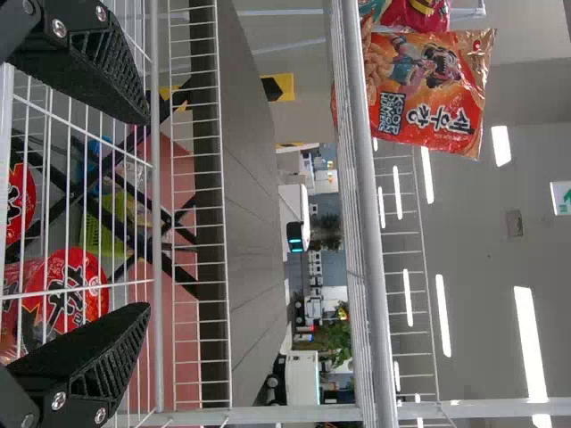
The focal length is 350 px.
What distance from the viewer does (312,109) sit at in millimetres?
1812

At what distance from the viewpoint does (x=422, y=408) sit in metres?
0.439

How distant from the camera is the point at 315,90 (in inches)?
63.70

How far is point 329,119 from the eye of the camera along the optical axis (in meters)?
1.946
